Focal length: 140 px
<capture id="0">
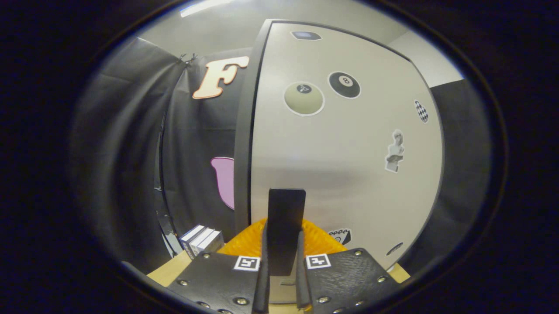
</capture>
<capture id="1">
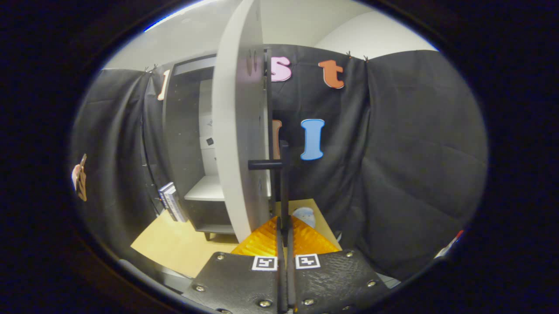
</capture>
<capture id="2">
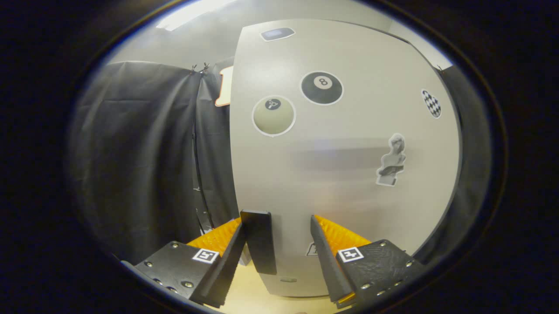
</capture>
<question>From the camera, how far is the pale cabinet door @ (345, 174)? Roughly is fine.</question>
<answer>About 12 cm</answer>
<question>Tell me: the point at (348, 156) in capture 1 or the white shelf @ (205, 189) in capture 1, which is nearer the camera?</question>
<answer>The white shelf @ (205, 189) in capture 1</answer>
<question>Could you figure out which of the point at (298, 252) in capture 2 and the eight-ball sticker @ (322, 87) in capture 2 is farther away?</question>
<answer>The point at (298, 252) in capture 2</answer>
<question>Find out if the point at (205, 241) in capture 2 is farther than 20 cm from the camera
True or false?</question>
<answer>False</answer>
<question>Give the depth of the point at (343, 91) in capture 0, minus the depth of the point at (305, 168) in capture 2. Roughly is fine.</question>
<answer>2 cm</answer>
